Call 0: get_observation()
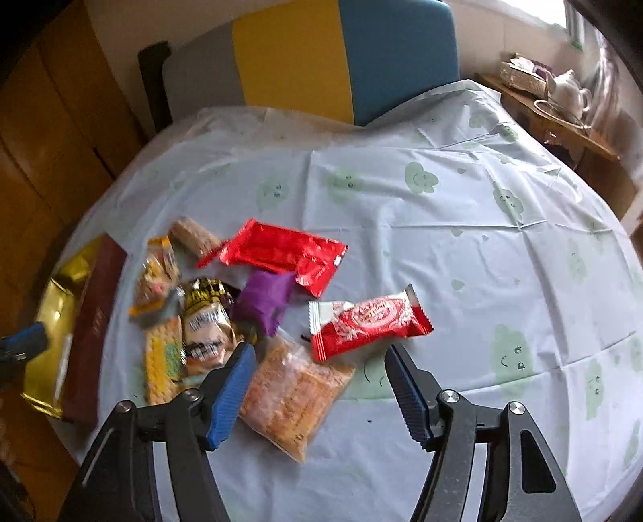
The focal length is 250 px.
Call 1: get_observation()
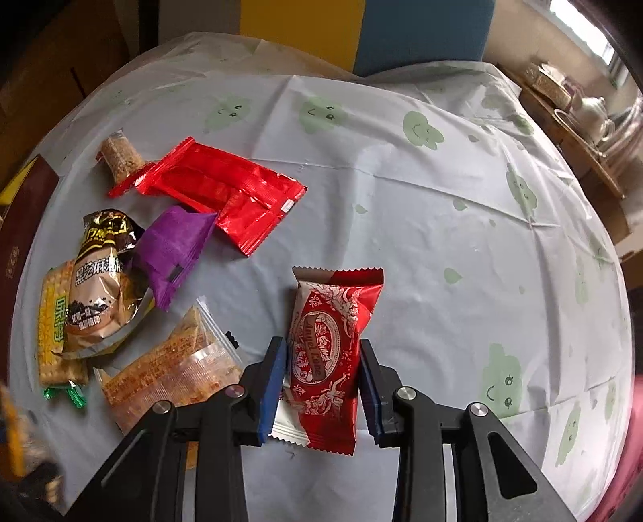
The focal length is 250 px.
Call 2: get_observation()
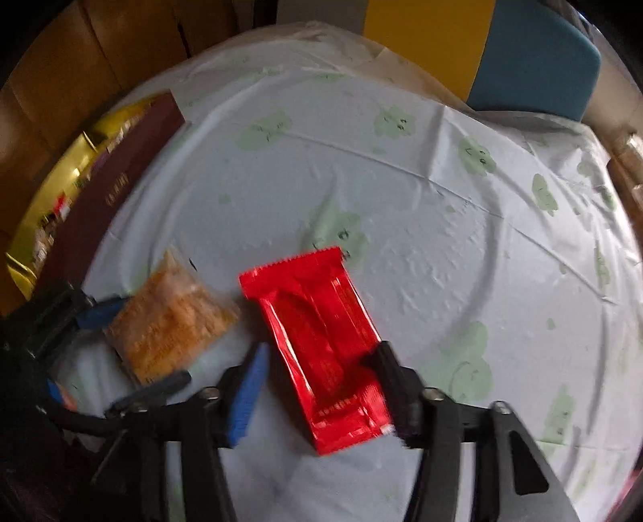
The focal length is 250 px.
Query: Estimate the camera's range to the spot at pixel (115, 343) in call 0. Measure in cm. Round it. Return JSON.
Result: {"answer_cm": 22}
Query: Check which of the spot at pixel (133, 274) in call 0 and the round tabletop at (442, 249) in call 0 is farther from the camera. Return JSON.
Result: {"answer": "spot at pixel (133, 274) in call 0"}
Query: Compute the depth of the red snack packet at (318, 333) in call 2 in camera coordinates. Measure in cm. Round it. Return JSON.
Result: {"answer_cm": 12}
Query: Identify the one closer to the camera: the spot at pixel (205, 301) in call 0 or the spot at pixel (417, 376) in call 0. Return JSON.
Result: {"answer": "spot at pixel (417, 376) in call 0"}
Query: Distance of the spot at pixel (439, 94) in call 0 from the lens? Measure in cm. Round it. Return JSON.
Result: {"answer_cm": 54}
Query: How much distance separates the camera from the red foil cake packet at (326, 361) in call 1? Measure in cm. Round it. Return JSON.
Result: {"answer_cm": 11}
